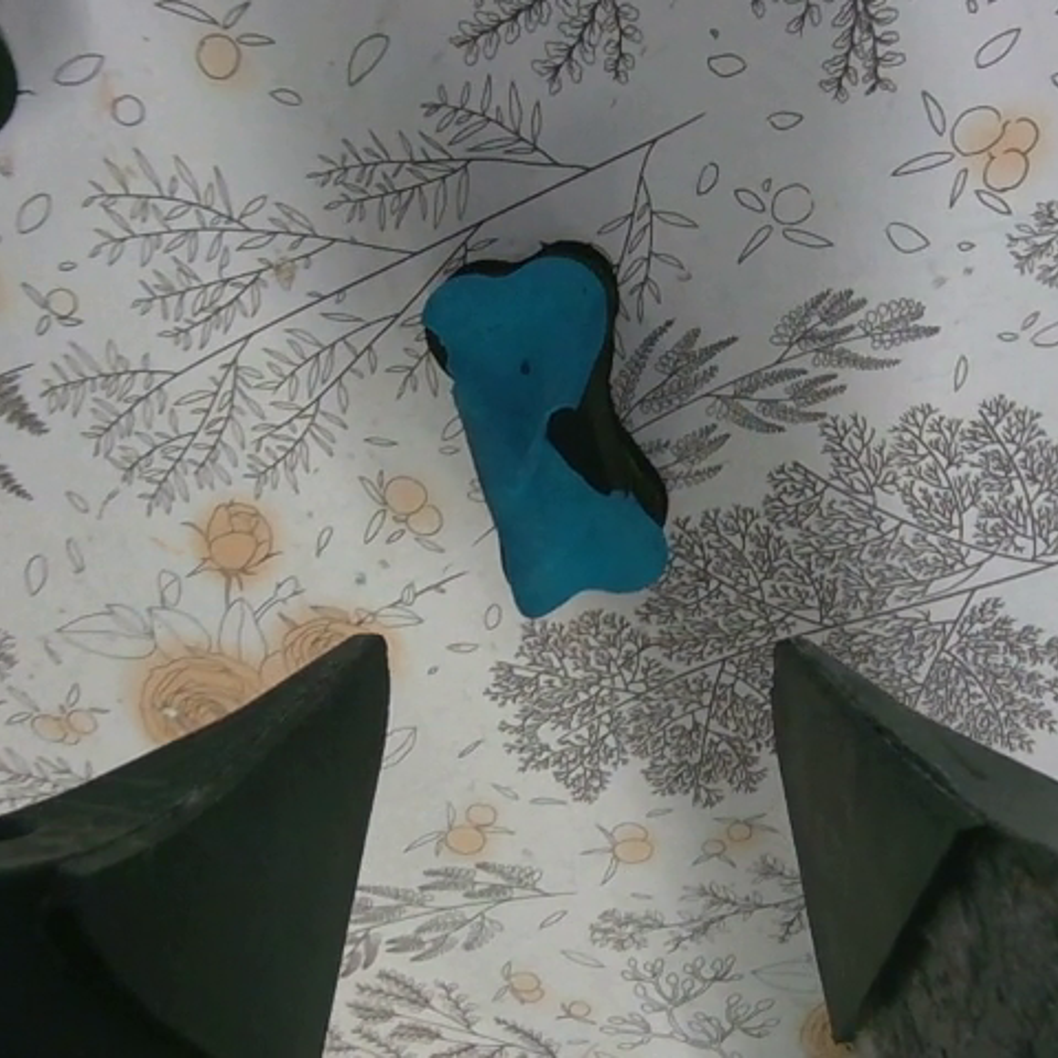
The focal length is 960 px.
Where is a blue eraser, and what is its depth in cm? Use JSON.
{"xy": [516, 314], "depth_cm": 18.1}
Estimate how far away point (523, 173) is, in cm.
19.1
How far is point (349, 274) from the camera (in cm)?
20.2
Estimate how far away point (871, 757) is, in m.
0.095
